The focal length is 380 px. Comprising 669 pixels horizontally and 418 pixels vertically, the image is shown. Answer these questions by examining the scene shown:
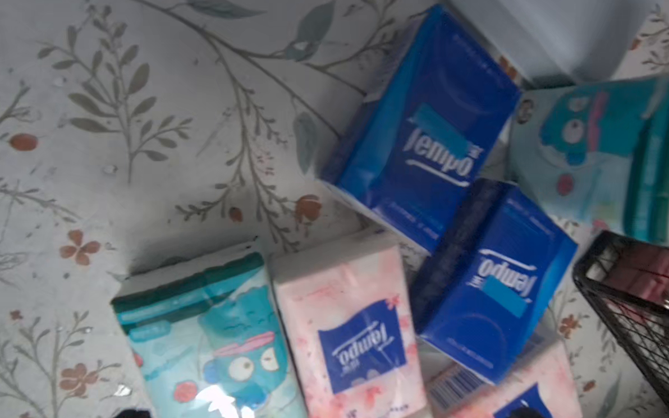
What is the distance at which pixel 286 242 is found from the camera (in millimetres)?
161

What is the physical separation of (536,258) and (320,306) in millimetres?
99

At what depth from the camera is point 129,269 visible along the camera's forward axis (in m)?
0.143

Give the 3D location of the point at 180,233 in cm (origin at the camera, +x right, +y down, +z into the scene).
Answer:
(-6.1, 0.9, 14.7)

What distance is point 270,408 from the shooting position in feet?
0.459

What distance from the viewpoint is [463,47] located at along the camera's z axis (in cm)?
14.2

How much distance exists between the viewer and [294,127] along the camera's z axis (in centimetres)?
15.5

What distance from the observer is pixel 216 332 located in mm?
129

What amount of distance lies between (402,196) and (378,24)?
0.070 meters

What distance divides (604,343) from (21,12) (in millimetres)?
325

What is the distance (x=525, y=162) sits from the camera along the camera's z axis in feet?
0.580

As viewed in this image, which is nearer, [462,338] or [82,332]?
[82,332]

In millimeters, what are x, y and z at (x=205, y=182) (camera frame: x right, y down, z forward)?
(-51, -10, 147)

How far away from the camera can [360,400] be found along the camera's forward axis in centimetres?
15.1

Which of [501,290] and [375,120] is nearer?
[375,120]

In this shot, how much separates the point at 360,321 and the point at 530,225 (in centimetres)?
8.4

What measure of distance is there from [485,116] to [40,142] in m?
0.163

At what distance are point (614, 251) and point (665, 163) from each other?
0.114m

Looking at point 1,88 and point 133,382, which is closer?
point 1,88

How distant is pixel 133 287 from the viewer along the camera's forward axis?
130 millimetres

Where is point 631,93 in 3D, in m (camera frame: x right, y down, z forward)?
(0.104, -0.038, 0.136)
